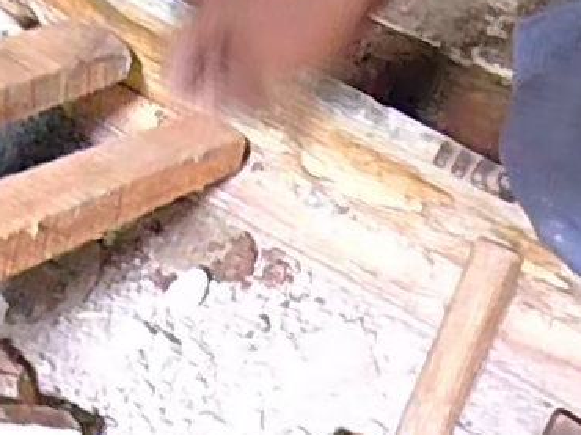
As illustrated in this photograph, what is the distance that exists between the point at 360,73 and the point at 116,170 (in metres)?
0.331

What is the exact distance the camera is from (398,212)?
26.52 inches

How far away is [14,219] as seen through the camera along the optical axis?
0.525 meters

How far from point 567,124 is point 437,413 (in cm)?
24.0

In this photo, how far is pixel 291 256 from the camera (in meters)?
0.729

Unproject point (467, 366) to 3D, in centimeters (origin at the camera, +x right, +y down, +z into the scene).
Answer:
(12.2, 10.3, 59.6)

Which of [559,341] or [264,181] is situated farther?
[264,181]

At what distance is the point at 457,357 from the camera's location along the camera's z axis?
591 mm

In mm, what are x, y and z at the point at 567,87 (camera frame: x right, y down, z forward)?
(145, -68, 451)

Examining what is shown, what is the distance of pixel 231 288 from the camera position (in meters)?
0.731

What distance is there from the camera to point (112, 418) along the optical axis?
69.5cm

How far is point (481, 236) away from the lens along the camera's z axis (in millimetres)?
616

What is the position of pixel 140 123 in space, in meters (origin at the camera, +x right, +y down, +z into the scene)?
(-0.129, -0.081, 0.769)

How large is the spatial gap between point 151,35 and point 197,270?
0.194 m

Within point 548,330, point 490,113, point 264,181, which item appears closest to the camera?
point 548,330

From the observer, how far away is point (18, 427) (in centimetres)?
63.0

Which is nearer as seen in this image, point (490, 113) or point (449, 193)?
point (449, 193)

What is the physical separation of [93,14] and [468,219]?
33.2 centimetres

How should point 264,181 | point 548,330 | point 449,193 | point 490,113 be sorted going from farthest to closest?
point 490,113 > point 264,181 > point 548,330 > point 449,193

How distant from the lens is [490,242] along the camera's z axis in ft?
2.003

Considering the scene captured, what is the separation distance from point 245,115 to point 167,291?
6.50 inches

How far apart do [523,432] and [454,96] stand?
0.336 m

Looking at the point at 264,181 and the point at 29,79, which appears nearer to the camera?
the point at 29,79
